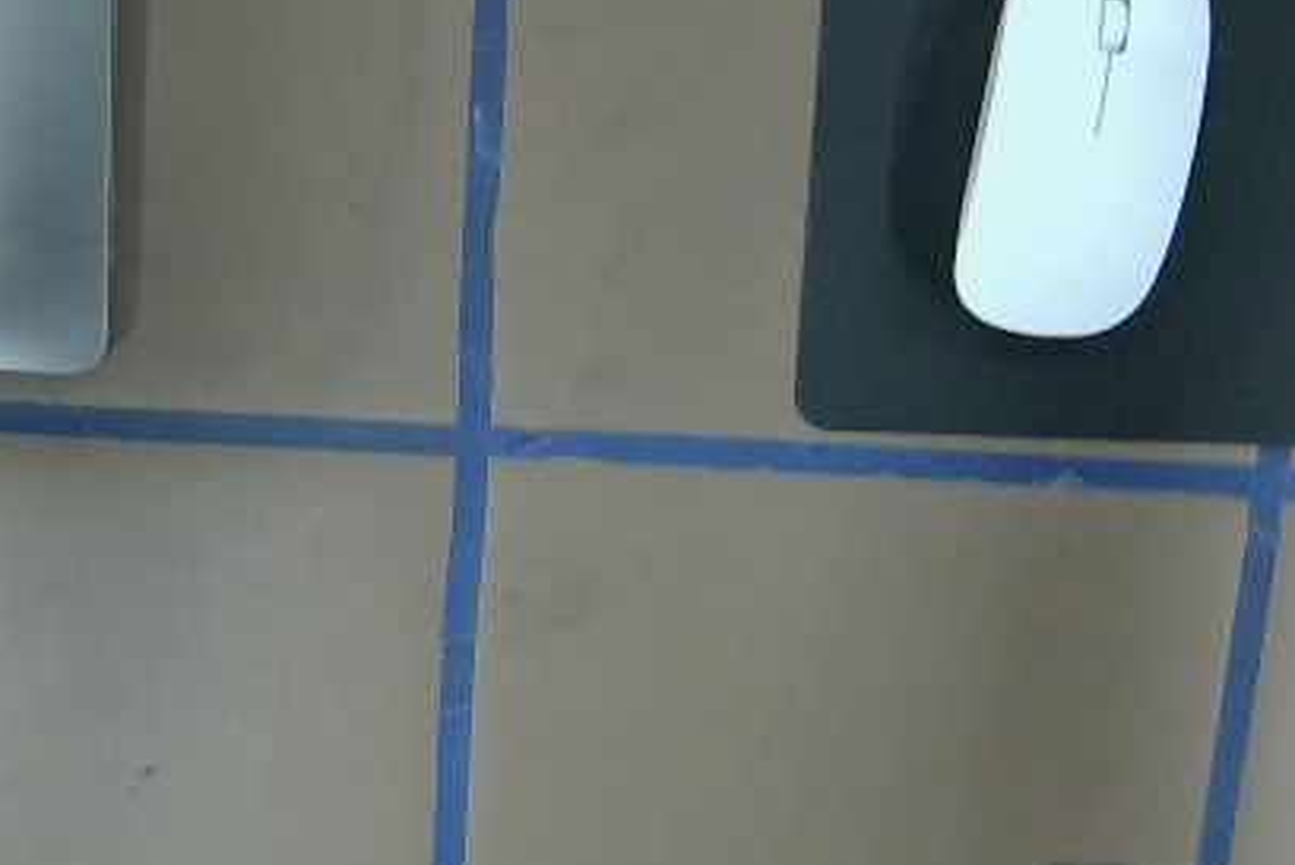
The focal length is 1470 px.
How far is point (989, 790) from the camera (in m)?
0.456
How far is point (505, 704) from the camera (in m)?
0.451
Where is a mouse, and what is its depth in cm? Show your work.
Pixel: (1103, 33)
Endpoints: (983, 112), (1190, 156)
Size in the image = √((1190 - 983)² + (156 - 112)²) = 212 px
Real size ≈ 5.8 cm
Depth = focal length · real size / size in the image = 1470 · 5.8 / 212 = 40.2 cm
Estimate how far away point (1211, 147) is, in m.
0.421
